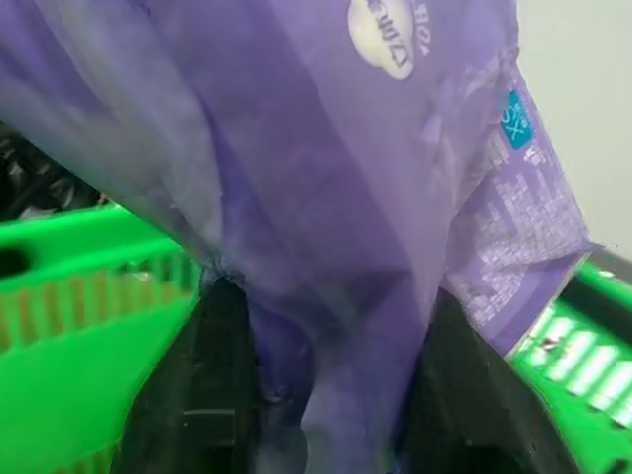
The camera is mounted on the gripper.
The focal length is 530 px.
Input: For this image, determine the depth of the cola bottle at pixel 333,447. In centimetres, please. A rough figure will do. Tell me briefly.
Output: I don't see the cola bottle anywhere in the frame.
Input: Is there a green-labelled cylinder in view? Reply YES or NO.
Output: NO
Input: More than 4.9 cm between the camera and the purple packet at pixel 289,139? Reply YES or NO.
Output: YES
